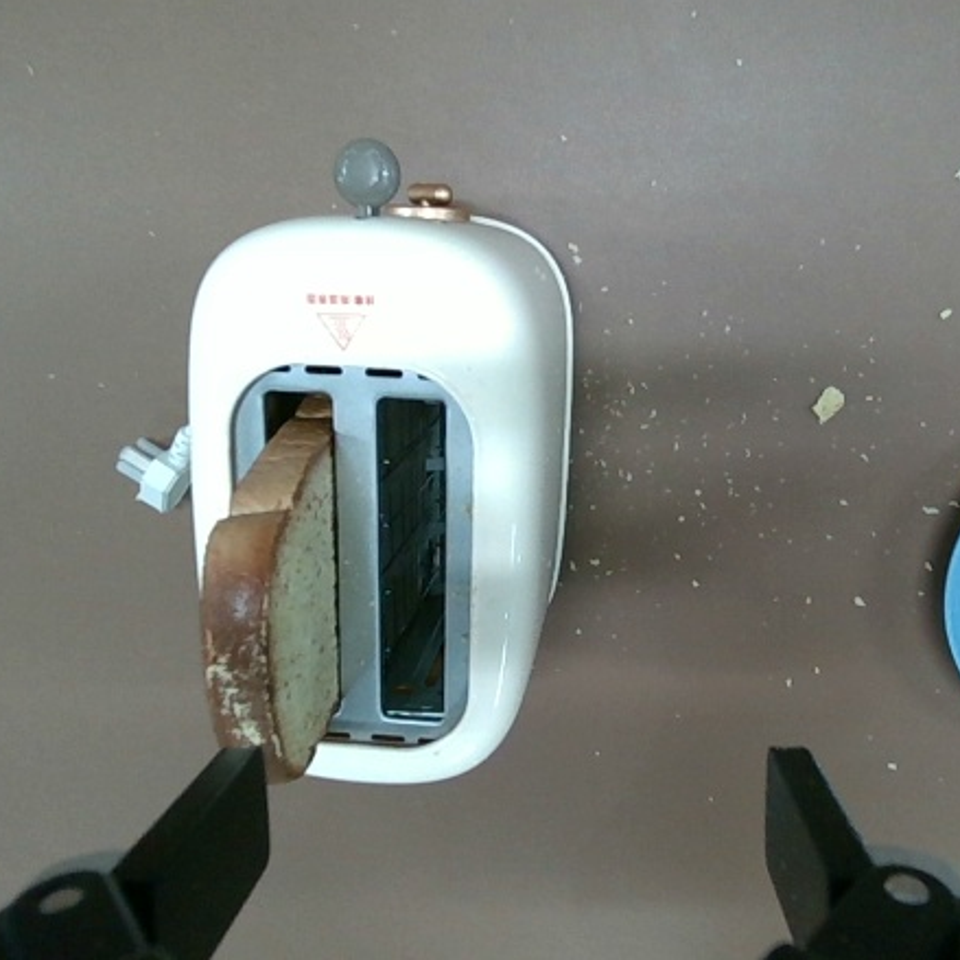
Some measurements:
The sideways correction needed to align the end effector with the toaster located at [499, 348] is 16 mm to the left.
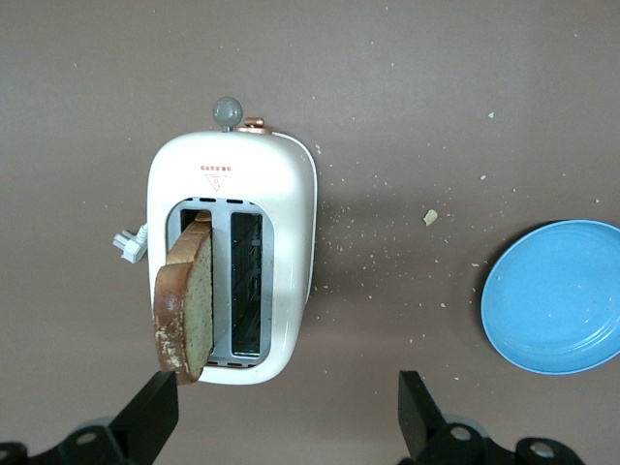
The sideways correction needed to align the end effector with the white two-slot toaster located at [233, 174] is 51 mm to the left.
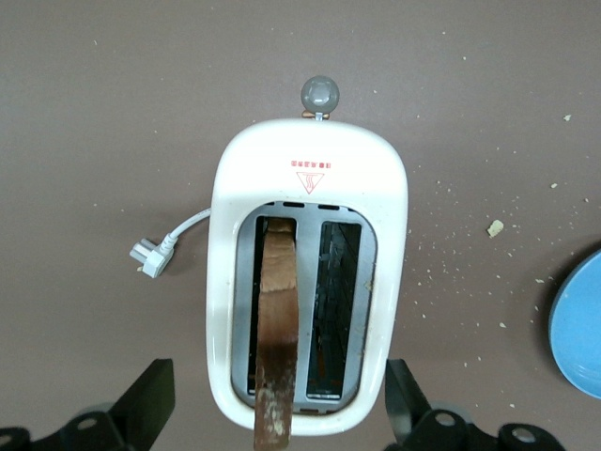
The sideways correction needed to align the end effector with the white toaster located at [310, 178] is 14 mm to the right.
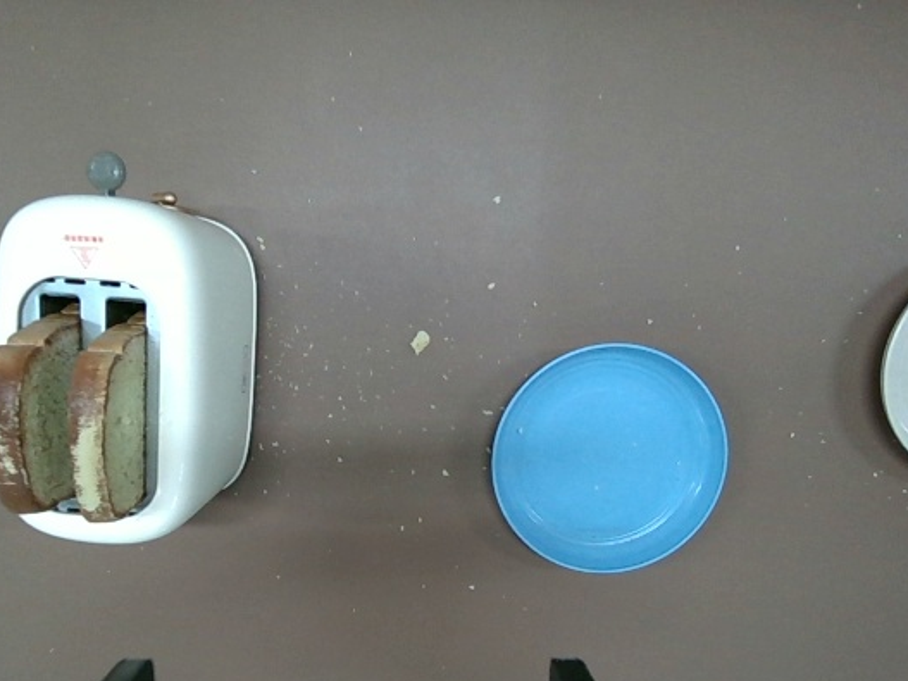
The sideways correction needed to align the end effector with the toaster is 115 mm to the left.
